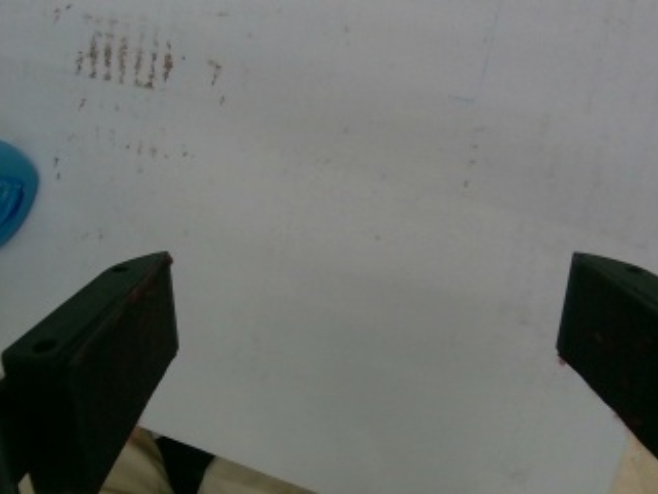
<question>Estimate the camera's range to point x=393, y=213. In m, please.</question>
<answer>It's about 0.269 m away.</answer>
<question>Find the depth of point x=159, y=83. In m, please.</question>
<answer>The depth is 0.296 m.</answer>
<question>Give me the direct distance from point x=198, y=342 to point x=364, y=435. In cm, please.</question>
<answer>12.5 cm</answer>
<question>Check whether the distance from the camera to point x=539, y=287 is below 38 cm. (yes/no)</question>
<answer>Yes</answer>
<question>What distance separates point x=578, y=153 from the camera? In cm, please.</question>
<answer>I'd estimate 24.5 cm.</answer>
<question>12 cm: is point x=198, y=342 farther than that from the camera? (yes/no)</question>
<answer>Yes</answer>
